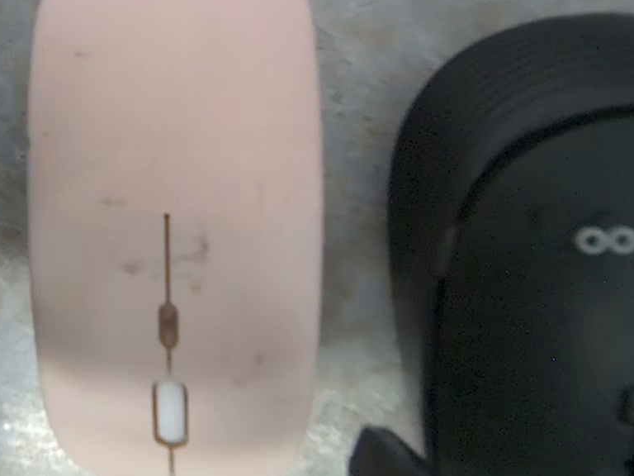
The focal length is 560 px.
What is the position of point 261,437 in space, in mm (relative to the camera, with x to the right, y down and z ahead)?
(-12, 37, 121)

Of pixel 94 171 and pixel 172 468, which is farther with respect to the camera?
pixel 172 468

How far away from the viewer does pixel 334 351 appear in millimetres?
140

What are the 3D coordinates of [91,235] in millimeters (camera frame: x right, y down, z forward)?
(-41, 0, 100)

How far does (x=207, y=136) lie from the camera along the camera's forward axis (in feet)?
0.333

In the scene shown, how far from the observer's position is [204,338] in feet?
0.358

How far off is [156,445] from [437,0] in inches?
4.06

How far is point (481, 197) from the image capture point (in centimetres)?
10.7

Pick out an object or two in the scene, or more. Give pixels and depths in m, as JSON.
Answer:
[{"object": "black mouse", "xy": [611, 290], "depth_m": 0.113}, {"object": "pink mouse", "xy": [173, 207], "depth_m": 0.102}]

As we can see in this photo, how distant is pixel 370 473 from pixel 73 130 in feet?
0.242

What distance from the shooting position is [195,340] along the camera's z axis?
0.109m

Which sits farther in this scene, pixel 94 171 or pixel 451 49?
pixel 451 49

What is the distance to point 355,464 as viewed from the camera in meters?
0.112

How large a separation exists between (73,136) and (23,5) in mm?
38

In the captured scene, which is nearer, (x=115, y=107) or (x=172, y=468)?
(x=115, y=107)

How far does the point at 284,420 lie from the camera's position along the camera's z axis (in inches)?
4.76

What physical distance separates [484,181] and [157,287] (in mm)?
58

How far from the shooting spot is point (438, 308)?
0.114m
